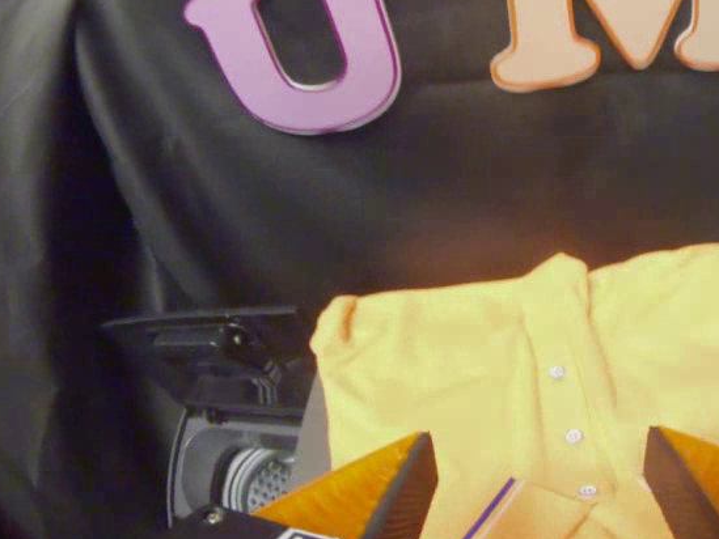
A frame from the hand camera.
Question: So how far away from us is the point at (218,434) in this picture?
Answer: Around 56.6 cm.

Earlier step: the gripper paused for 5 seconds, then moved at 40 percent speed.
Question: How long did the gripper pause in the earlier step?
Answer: 5 seconds

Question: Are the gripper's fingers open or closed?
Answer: Open

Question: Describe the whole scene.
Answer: A yellow garment with white buttons lies in front of a dark cloth, with large cut-out letters in purple and pale orange along the top. To its left is a grey and black object with a raised dark flap and a round part full of small holes. Two orange and black gripper fingers reach in from the bottom edge.

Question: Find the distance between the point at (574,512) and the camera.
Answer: Depth: 13.8 cm.

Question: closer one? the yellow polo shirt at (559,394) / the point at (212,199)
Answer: That would be the yellow polo shirt at (559,394).

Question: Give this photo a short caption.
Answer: Gripper over a buttoned yellow garment

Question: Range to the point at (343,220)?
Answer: Estimated at 57.6 cm.

